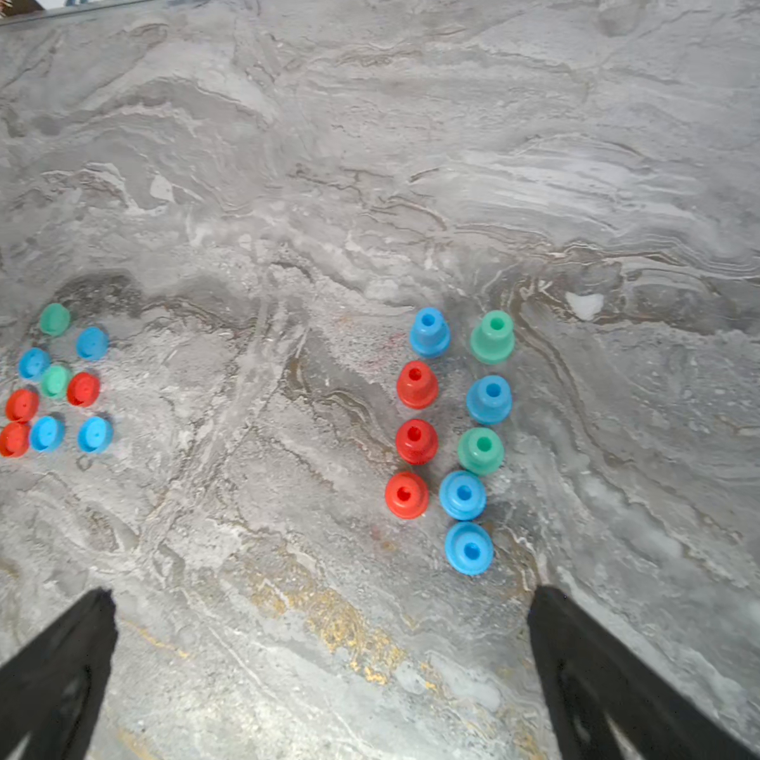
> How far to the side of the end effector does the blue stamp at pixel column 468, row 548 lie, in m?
right 0.074 metres
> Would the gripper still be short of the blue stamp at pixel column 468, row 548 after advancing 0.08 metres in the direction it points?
yes
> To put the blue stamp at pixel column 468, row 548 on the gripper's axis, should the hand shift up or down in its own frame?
down
